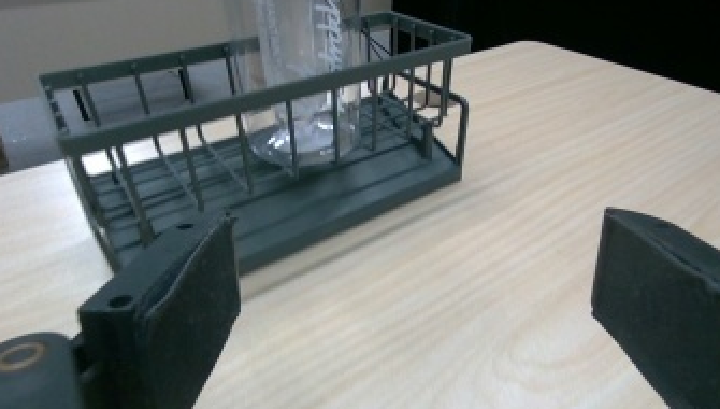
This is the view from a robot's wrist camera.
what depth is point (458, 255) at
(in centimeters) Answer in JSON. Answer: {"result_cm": 27.7}
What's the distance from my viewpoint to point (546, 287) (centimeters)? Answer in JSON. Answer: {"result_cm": 25.4}
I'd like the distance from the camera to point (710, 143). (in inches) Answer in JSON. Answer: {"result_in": 15.3}
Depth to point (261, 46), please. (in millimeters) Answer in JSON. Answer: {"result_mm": 247}
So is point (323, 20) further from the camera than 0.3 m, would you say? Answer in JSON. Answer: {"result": false}
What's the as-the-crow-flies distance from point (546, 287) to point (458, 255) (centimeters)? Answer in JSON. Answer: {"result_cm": 5.2}
